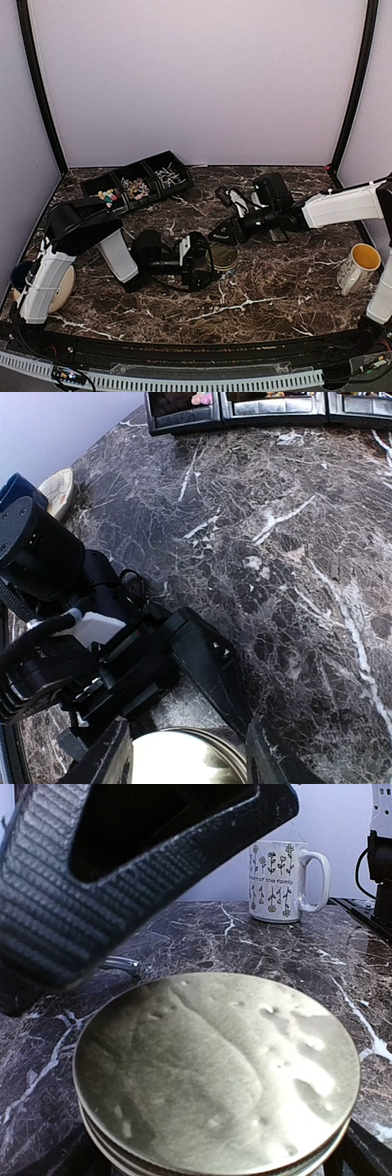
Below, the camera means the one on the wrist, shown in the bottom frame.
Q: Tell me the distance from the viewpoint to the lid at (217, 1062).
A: 66 mm, roughly.
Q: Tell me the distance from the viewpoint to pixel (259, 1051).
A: 68 mm, roughly.
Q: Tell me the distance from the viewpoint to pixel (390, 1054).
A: 148 mm, roughly.
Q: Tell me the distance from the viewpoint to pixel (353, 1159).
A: 63 mm, roughly.
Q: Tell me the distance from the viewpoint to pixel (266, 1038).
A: 73 mm, roughly.
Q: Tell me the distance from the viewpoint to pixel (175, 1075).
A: 62 mm, roughly.
